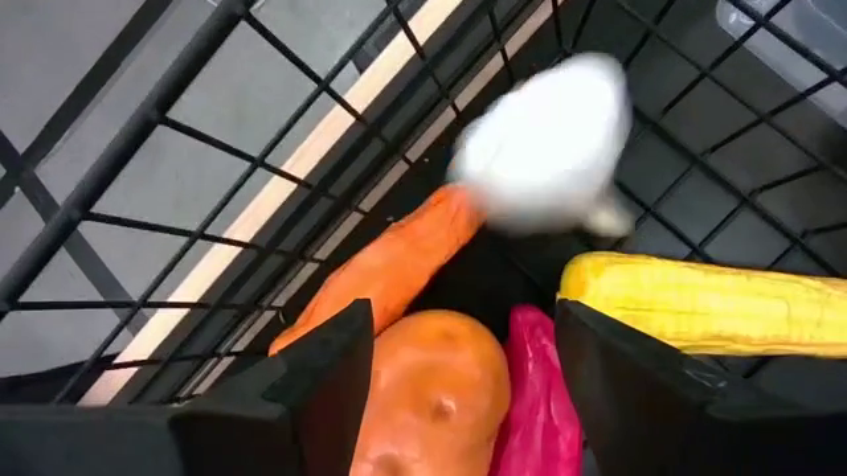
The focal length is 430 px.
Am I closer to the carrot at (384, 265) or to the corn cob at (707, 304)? Pretty sure it's the carrot.
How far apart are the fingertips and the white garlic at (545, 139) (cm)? 7.2 centimeters.
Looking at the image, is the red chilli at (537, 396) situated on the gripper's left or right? Right, I think.
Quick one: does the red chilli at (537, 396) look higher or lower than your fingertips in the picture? In the picture, the red chilli at (537, 396) appears lower than the fingertips.
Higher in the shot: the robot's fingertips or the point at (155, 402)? The robot's fingertips are higher in the shot.
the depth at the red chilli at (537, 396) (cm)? Roughly 15.8 centimeters from the viewpoint.
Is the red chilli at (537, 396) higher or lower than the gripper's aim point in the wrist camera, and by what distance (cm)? 5.2 centimeters down.
